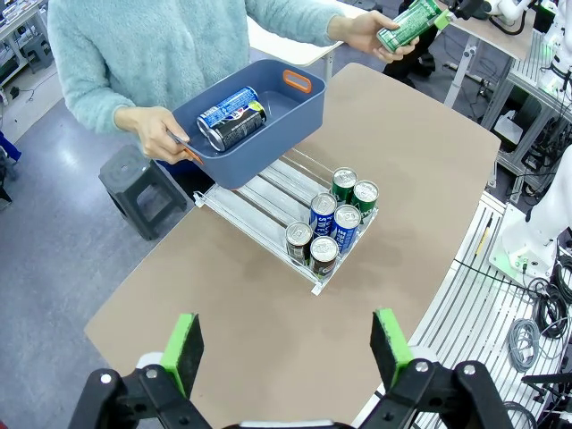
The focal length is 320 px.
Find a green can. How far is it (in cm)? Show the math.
Location: (366, 192)
Endpoints: (352, 199), (375, 204)
Apparent span = √((375 − 352)² + (204 − 199)²) = 24 px
Actual span ≈ 4.7 cm
Depth = focal length × actual span / apparent span = 320 × 4.7 / 24 = 62.7 cm
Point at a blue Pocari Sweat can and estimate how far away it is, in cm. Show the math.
Location: (324, 205)
Endpoints: (310, 212), (333, 217)
Apparent span = √((333 − 310)² + (217 − 212)²) = 24 px
Actual span ≈ 4.5 cm
Depth = focal length × actual span / apparent span = 320 × 4.5 / 24 = 60.0 cm
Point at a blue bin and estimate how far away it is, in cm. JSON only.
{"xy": [290, 93], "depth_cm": 68.4}
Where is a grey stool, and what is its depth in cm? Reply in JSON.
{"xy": [128, 173], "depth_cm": 145.9}
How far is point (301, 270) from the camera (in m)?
0.69
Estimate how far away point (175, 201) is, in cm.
176.3
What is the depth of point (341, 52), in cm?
258.8
